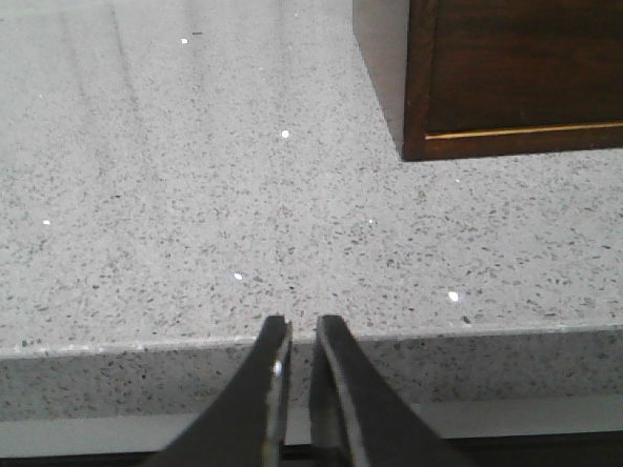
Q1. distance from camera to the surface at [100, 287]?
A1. 21.4 cm

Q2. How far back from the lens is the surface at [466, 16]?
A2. 23.5 cm

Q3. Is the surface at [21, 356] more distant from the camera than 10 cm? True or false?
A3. true

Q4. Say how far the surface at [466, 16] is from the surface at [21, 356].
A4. 23.1 cm

